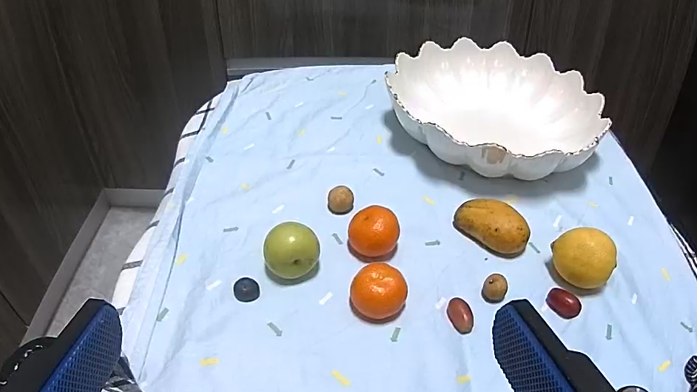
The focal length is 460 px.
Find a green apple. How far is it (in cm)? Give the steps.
Pixel: (291, 251)
Endpoints: (291, 221), (291, 282)
Span in pixels = 282 - 221 = 61 px
Real span ≈ 5.2 cm
Distance = focal length * real span / span in pixels = 460 * 5.2 / 61 = 39.2 cm
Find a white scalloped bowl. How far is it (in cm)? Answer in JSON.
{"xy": [498, 107], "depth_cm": 59.0}
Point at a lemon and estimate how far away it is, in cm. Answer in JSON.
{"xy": [584, 257], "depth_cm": 33.0}
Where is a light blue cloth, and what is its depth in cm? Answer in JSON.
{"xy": [313, 381], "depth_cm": 30.7}
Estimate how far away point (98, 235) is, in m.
1.08
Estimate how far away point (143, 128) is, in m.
0.98
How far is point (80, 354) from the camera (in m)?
0.08
